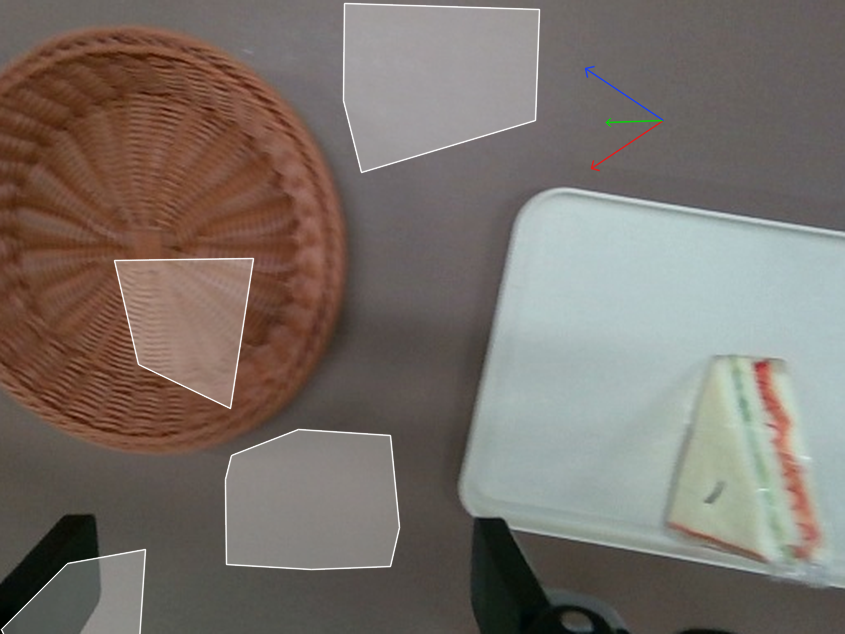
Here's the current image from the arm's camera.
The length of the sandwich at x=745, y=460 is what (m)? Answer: Measured end to end, the sandwich at x=745, y=460 is approximately 0.138 meters.
